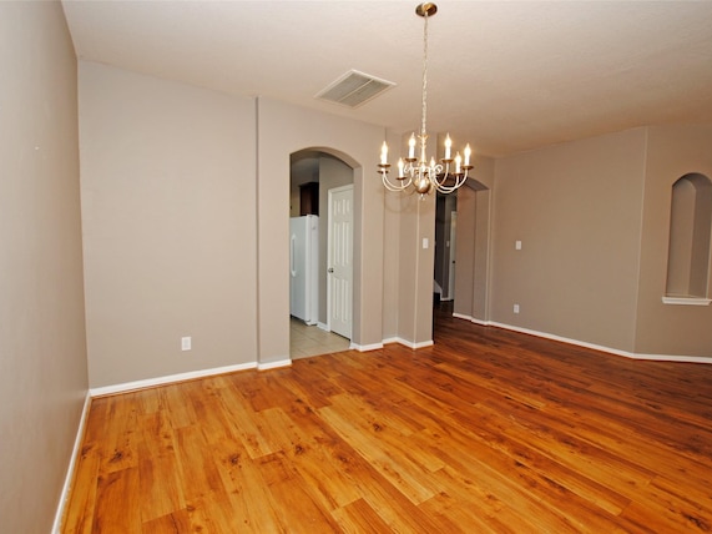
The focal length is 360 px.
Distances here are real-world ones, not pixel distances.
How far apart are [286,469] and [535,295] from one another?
4.42 metres

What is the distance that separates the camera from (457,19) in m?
2.20

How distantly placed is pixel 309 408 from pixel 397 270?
2283mm

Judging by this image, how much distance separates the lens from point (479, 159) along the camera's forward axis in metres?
5.58

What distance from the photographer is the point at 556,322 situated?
4.97m

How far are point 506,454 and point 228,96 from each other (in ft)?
12.1

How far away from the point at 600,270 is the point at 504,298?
1460mm

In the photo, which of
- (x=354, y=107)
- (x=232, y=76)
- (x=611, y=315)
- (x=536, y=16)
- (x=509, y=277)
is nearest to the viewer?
(x=536, y=16)

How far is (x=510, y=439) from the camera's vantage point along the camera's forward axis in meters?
2.43

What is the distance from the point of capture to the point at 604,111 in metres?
3.65

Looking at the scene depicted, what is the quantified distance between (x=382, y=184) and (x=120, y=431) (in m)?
3.42

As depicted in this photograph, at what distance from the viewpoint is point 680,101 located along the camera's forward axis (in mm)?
3361

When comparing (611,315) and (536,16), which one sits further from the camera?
(611,315)

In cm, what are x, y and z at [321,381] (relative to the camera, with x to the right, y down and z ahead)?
(-33, 108, 343)

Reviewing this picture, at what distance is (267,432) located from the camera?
2.50 meters

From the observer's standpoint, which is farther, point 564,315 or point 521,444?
point 564,315

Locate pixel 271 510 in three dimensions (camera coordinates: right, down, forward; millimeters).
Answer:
(-416, 1198, 1786)

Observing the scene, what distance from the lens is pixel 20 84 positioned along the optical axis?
1.39 m

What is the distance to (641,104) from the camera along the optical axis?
11.3 ft

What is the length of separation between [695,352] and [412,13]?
4848mm

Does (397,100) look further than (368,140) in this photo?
No

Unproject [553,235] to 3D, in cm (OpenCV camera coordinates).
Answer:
(275, -44, 500)

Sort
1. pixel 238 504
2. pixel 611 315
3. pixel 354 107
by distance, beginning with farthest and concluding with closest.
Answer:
pixel 611 315 → pixel 354 107 → pixel 238 504
